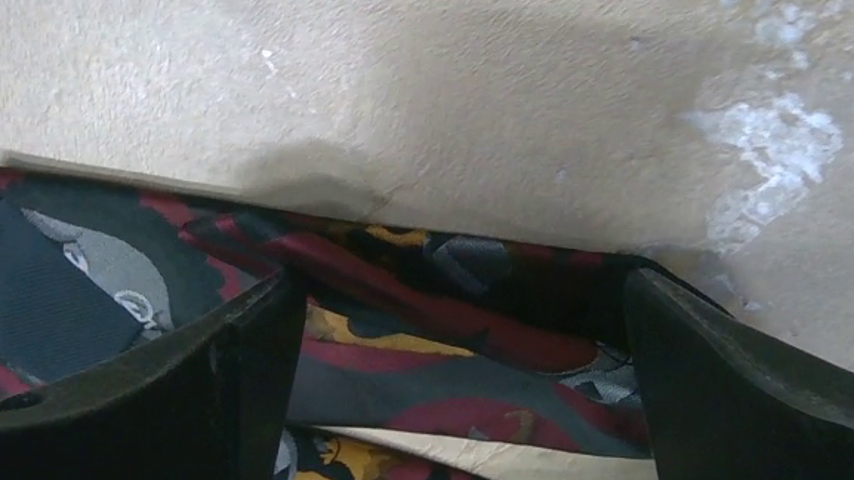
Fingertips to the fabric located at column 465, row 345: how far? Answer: 2.2cm
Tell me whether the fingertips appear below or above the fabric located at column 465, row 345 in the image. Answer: above
